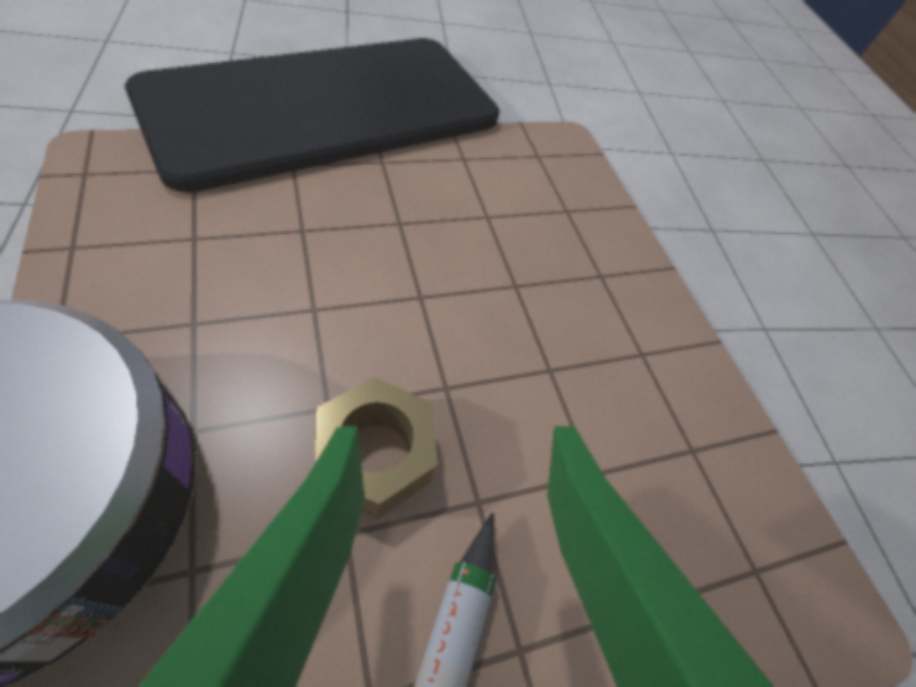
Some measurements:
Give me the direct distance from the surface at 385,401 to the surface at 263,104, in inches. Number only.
6
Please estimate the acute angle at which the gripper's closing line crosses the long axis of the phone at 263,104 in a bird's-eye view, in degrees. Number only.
30
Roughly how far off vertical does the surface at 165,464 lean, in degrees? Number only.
1
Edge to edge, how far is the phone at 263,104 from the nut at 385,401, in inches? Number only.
4
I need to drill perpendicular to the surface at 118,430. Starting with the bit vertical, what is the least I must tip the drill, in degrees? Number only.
0
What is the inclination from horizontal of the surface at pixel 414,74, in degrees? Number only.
0
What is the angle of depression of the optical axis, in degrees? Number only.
56
